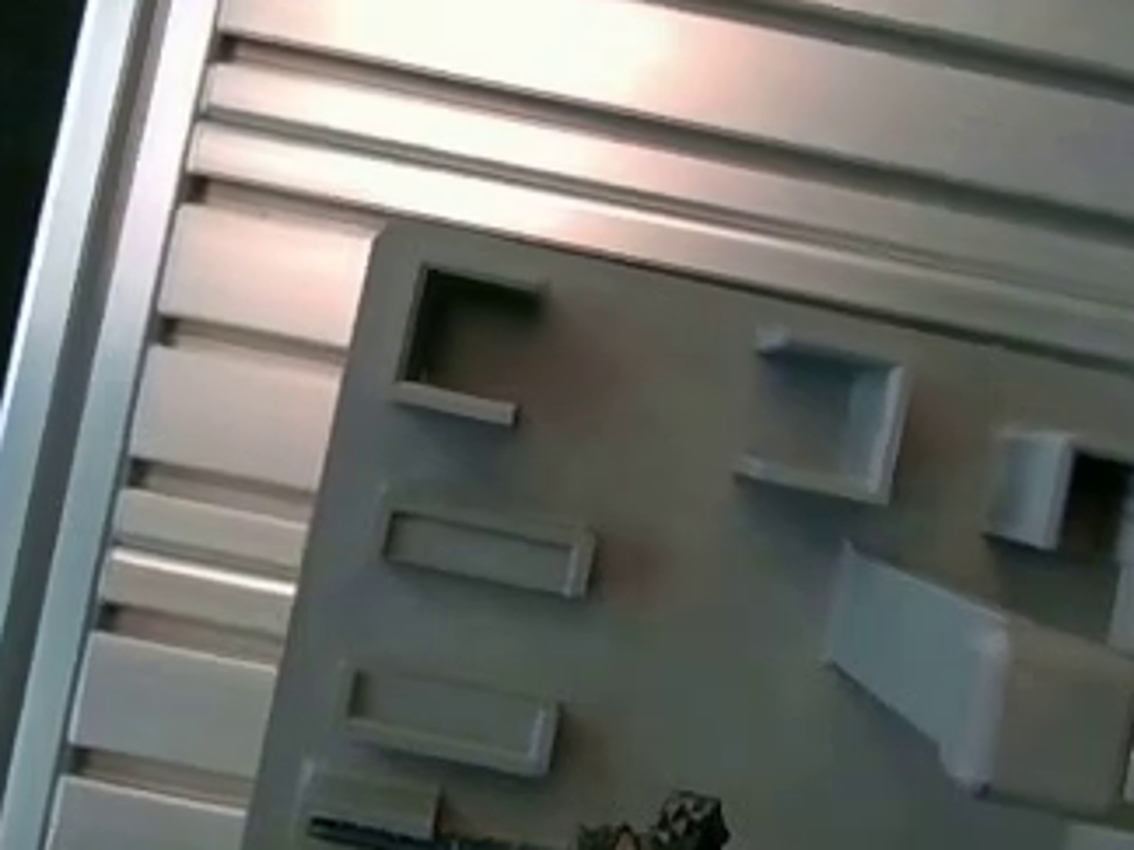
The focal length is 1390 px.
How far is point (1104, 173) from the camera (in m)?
0.386
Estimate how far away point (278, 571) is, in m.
0.379
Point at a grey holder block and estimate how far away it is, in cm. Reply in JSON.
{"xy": [1023, 708], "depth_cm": 23.6}
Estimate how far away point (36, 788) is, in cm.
37.5
